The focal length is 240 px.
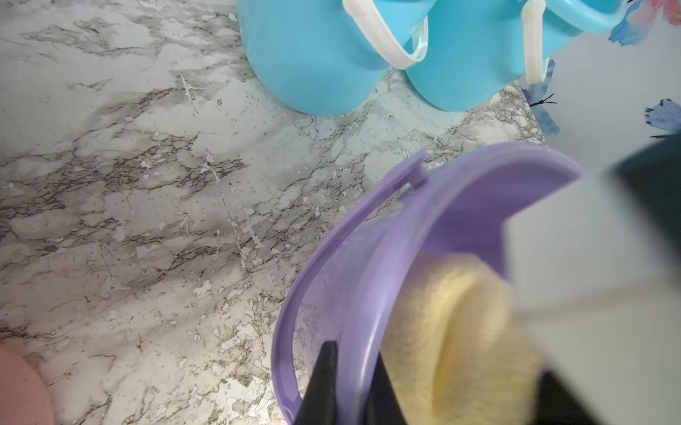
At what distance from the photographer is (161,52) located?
0.254 m

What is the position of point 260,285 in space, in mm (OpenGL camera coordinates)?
(-83, -65, -239)

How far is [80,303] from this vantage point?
19.1 centimetres

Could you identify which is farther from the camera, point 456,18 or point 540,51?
point 456,18

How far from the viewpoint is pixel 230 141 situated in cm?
25.8

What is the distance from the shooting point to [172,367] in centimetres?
20.2

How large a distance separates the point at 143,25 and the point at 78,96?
98 mm

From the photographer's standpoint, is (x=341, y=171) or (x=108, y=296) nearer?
(x=108, y=296)

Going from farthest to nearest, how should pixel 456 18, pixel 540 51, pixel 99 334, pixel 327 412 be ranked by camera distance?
1. pixel 456 18
2. pixel 540 51
3. pixel 99 334
4. pixel 327 412

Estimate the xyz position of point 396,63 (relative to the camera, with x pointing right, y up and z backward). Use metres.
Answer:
(0.042, 0.113, -0.189)

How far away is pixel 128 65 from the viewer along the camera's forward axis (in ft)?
0.790

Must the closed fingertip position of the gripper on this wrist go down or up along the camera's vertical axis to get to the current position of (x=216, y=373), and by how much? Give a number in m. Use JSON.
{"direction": "down", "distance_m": 0.080}

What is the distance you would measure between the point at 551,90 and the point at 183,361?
72.2 cm

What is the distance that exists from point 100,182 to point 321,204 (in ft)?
0.664

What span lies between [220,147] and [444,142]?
0.316m

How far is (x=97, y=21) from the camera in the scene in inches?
9.47

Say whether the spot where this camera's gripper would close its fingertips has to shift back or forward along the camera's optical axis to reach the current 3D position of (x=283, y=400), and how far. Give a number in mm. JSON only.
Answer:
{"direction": "forward", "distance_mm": 44}

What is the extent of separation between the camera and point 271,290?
0.241 metres

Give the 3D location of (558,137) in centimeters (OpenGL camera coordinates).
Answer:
(44.6, 15.5, -49.7)

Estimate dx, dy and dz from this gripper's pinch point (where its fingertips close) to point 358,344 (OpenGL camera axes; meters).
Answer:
(0.004, 0.018, 0.030)

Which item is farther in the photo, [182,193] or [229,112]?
[229,112]

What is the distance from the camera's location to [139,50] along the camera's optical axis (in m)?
0.248

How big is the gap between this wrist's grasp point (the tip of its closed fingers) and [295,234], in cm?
17.7

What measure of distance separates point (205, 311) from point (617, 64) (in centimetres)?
69.7

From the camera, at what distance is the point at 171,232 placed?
0.222 meters

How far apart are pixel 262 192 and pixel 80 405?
208mm

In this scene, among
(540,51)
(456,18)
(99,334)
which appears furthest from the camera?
(456,18)
